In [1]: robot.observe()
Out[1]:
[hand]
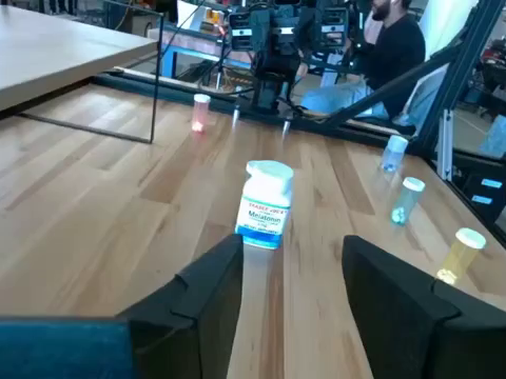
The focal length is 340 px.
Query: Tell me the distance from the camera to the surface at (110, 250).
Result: 12.3 inches
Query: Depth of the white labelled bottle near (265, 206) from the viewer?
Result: 13.0 inches
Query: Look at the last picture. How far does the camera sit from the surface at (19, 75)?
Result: 8.8 inches
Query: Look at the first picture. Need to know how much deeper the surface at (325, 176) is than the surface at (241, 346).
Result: 11.7 inches
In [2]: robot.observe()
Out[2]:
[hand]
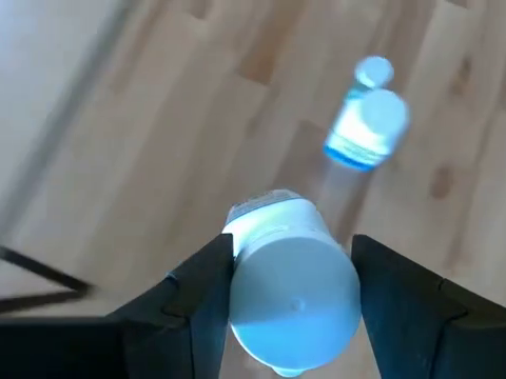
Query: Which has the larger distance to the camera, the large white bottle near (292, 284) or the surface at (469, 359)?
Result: the large white bottle near (292, 284)
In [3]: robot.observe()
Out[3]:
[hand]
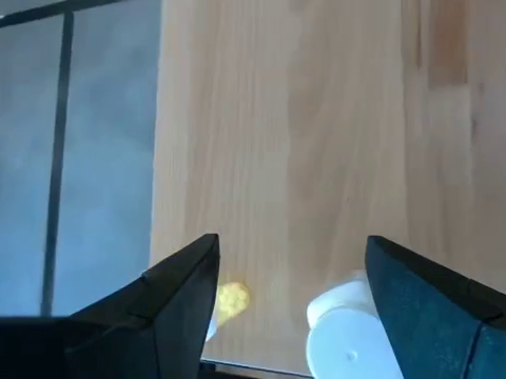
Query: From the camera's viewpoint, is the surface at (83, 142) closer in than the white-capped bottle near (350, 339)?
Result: no
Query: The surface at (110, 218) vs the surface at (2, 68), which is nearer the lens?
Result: the surface at (110, 218)
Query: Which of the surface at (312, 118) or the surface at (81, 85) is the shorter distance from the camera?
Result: the surface at (312, 118)
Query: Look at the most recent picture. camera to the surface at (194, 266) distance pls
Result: 3.2 inches
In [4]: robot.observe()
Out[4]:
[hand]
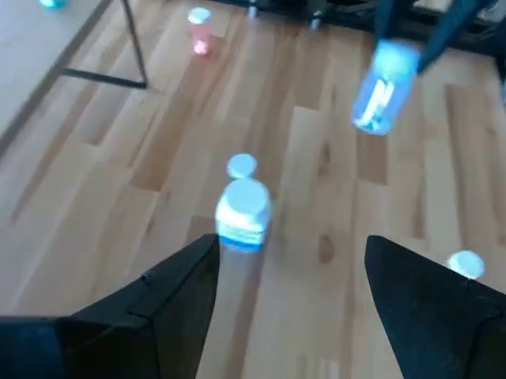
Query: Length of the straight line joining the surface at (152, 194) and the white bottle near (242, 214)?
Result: 5.7 inches
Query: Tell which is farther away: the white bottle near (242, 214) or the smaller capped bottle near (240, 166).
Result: the smaller capped bottle
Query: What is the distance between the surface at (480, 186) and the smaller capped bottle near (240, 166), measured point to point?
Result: 12.5 inches
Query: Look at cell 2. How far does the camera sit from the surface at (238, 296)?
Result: 3.7 inches
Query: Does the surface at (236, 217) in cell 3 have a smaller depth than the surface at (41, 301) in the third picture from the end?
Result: yes
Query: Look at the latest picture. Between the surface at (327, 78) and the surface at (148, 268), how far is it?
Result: 14.4 inches
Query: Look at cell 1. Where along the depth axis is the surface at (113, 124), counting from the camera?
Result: 21.9 inches
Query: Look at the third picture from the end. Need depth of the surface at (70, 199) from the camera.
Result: 12.9 inches
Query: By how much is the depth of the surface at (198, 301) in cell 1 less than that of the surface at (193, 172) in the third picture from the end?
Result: 10.5 inches
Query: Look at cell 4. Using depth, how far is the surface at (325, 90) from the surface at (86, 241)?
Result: 14.6 inches
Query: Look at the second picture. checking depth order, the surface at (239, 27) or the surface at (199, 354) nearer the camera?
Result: the surface at (199, 354)
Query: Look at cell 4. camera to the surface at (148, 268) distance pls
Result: 13.9 inches
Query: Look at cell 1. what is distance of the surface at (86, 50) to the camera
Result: 12.4 inches
